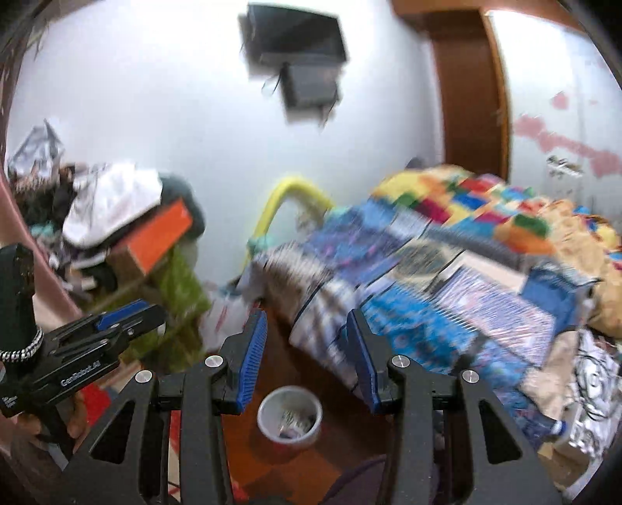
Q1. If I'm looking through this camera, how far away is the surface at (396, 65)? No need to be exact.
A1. 64 in

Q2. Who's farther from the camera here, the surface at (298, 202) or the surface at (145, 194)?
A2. The surface at (298, 202)

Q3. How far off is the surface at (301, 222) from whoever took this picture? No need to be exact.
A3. 62 in

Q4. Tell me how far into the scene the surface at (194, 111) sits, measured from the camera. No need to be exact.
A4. 36 in

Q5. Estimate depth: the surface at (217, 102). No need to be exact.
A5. 39 in

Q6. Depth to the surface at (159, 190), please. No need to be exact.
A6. 26 in

